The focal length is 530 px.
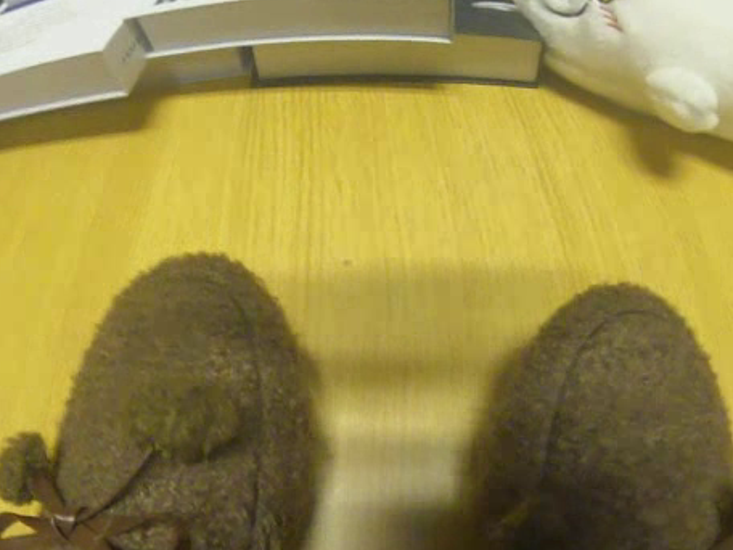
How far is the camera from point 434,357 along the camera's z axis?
19.5cm

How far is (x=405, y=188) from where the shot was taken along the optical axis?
0.242 meters

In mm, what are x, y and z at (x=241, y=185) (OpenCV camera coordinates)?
(-58, -51, 249)

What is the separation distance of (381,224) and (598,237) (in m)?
0.099

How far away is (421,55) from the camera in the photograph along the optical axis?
0.883 ft

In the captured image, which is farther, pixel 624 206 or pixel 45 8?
pixel 45 8

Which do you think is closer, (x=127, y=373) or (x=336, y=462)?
(x=127, y=373)

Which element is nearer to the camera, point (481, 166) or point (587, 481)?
point (587, 481)

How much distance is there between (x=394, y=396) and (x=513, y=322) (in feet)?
0.190

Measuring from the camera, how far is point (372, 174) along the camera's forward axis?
0.248m

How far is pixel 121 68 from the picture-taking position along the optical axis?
0.238 metres

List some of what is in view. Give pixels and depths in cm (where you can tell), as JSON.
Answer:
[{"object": "tabletop", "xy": [425, 203], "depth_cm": 23.7}, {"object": "white plush toy", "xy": [675, 34]}]

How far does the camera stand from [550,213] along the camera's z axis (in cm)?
23.2

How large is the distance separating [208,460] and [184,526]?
0.019m

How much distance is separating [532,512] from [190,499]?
8.2 cm

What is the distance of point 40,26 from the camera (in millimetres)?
254

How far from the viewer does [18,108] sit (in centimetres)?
25.0

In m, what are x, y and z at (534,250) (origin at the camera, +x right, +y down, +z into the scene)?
(0.073, -0.014, 0.221)
